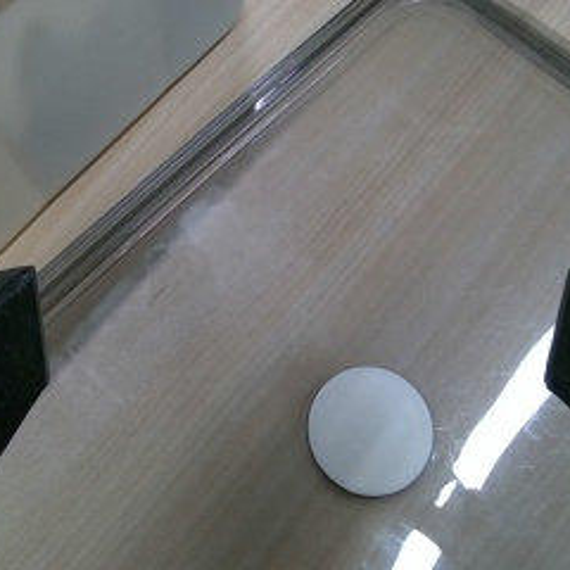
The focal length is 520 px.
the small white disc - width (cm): 4
